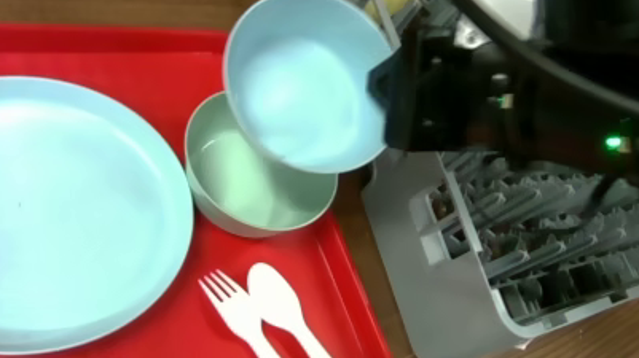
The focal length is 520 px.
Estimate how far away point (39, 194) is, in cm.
33.3
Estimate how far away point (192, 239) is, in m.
0.36
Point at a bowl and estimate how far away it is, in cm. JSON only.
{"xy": [306, 43], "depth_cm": 36.9}
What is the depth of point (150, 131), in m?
0.38
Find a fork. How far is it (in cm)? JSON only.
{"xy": [231, 301], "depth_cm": 36.1}
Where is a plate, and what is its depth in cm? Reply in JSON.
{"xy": [26, 214], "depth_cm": 32.5}
